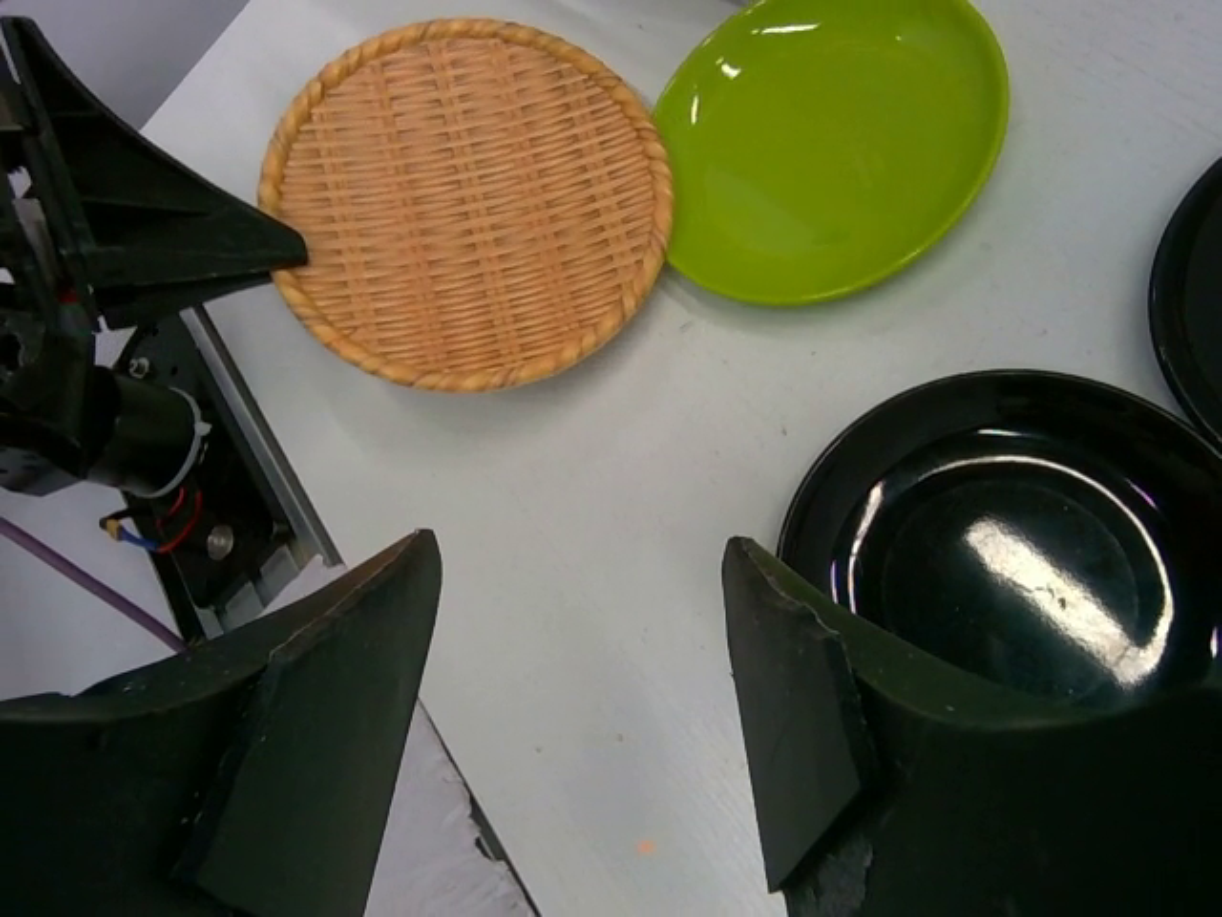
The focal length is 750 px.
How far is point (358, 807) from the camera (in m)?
0.105
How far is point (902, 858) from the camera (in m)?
0.066
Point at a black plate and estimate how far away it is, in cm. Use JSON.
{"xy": [1020, 520], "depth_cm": 25.6}
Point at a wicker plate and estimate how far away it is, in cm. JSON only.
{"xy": [468, 172], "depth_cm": 33.4}
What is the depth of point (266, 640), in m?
0.090
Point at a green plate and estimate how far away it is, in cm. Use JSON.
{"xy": [833, 128], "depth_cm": 31.8}
